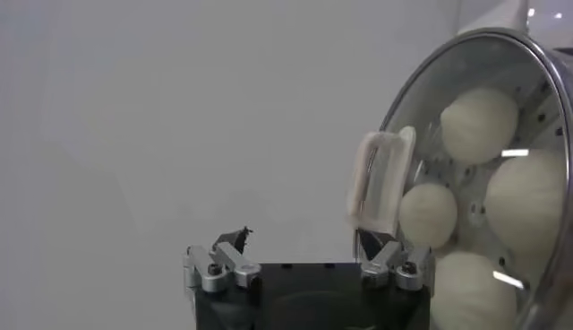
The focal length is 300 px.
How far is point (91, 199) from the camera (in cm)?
51.2
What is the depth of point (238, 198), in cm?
55.4
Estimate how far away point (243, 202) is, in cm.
55.5
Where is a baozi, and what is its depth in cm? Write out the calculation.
Location: (479, 125)
Opposite edges: (454, 100), (502, 148)
Size in pixels = sqrt((502 - 454)**2 + (148 - 100)**2) = 68 px
Physical size ~ 7.5 cm
Distance = focal length * physical size / size in pixels = 300 * 7.5 / 68 = 33.1 cm
